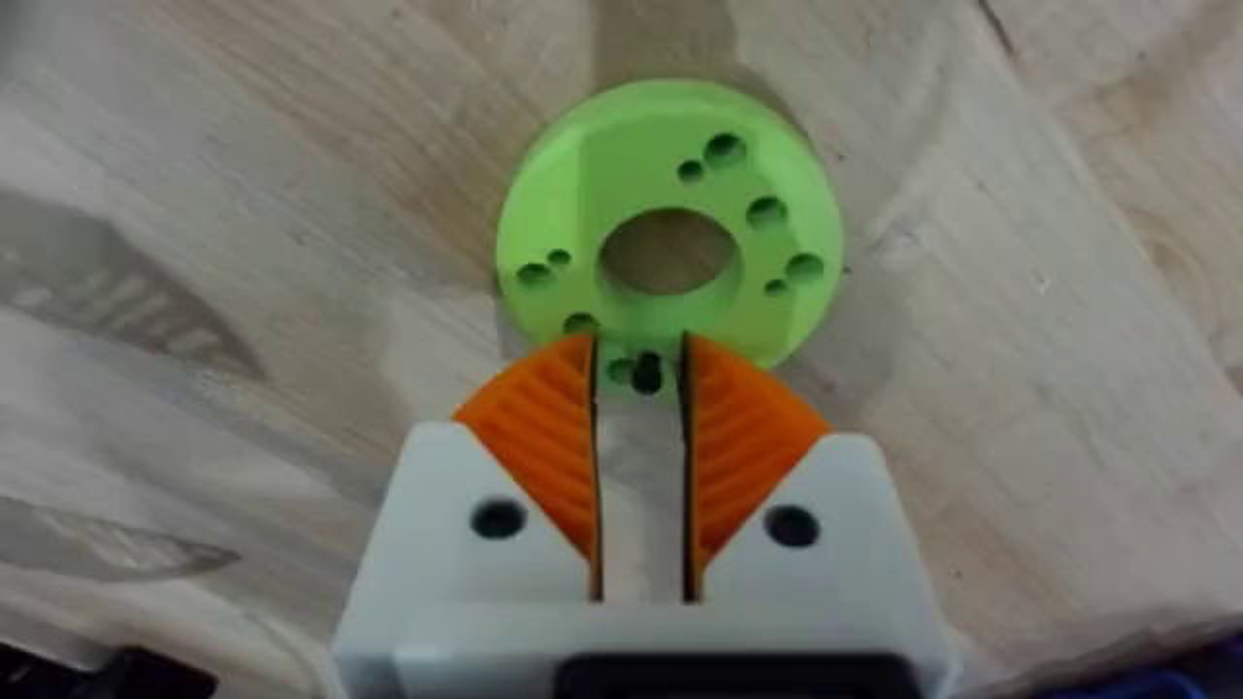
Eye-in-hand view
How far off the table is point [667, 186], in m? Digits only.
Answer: 0.020
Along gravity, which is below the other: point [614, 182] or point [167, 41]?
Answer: point [167, 41]
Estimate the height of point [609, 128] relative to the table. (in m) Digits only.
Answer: 0.020
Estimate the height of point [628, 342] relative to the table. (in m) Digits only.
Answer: 0.019
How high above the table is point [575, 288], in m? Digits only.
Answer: 0.019
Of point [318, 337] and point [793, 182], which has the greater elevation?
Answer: point [793, 182]
